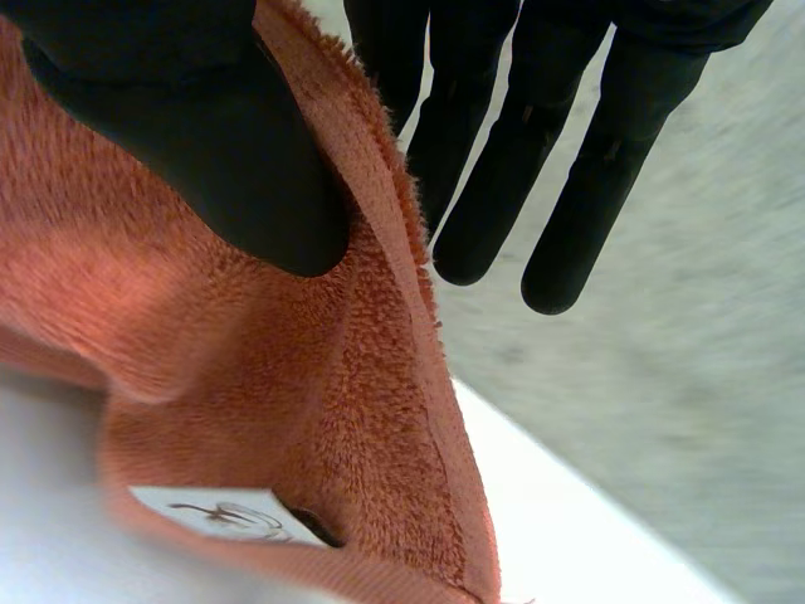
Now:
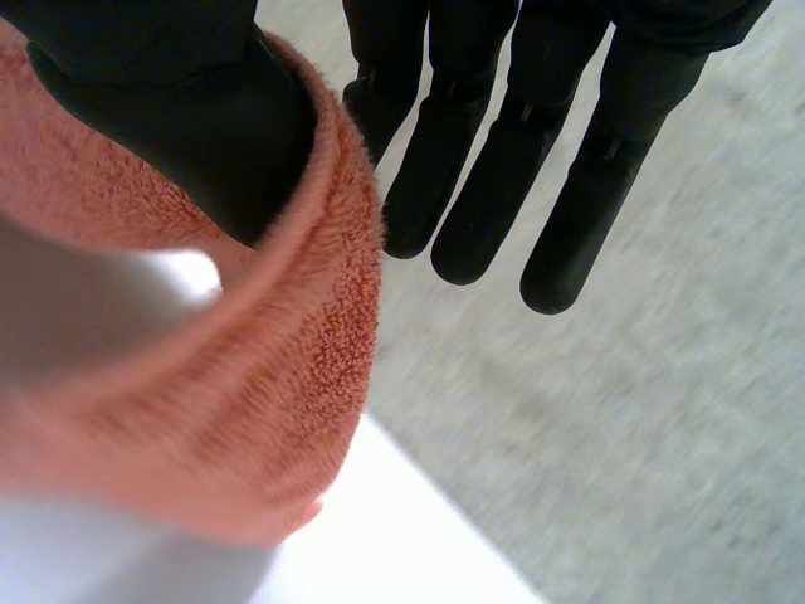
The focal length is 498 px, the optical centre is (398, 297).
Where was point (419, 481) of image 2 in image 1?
[579, 484]
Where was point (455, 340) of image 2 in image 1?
[595, 331]
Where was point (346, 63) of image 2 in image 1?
hidden
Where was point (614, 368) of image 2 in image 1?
[791, 339]
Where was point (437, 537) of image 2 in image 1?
[615, 546]
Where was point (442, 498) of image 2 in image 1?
[605, 499]
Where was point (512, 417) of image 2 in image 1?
[673, 406]
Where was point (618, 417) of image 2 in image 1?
[804, 394]
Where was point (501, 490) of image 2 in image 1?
[671, 484]
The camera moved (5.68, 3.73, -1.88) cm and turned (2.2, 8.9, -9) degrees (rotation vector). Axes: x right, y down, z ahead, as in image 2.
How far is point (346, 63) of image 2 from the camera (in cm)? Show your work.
Match in image 1: hidden, so can't triangulate
Depth ~ 66.6 cm
